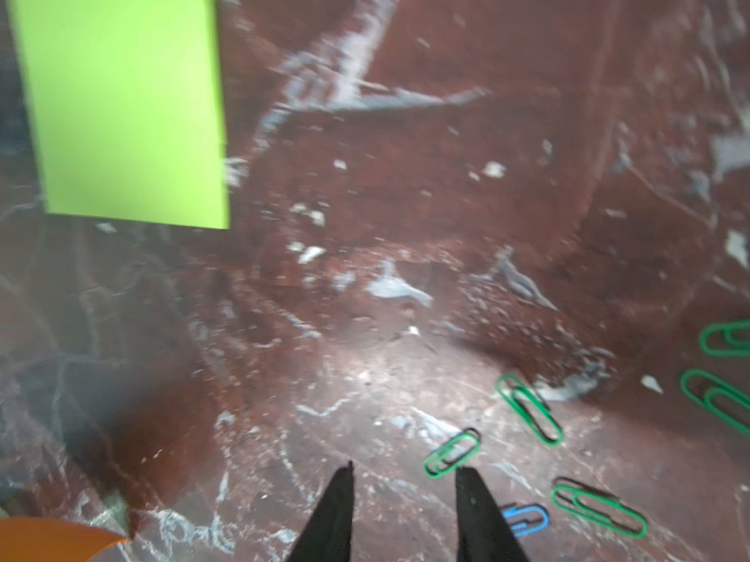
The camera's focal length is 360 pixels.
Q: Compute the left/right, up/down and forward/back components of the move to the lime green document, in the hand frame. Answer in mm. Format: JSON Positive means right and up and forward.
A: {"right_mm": -141, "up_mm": 113, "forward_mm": 142}
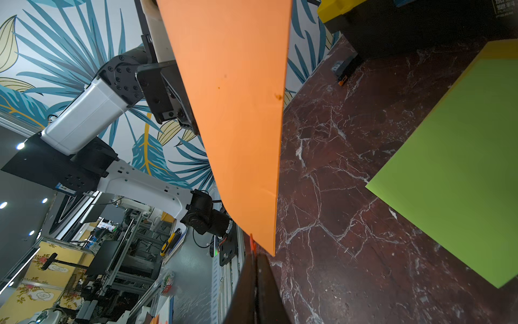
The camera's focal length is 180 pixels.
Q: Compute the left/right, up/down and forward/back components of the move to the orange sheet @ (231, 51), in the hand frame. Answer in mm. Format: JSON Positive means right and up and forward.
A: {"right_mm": -10, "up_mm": 91, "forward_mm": 21}
